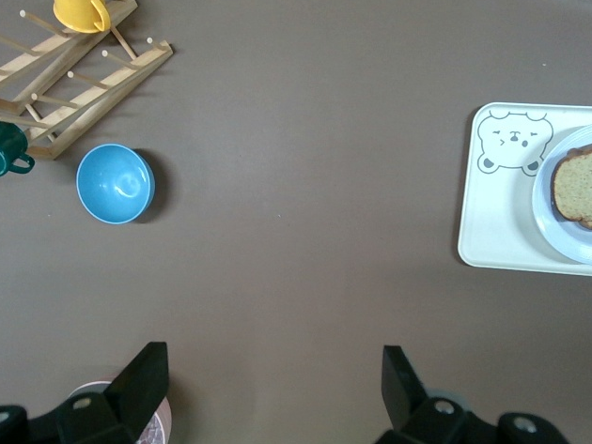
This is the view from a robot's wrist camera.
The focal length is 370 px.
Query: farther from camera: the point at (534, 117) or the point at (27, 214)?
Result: point at (27, 214)
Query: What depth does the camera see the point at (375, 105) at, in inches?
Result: 23.8
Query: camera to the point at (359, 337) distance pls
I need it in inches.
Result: 25.5
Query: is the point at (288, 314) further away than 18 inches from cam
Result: yes
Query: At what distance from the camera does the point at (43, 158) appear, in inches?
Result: 26.0
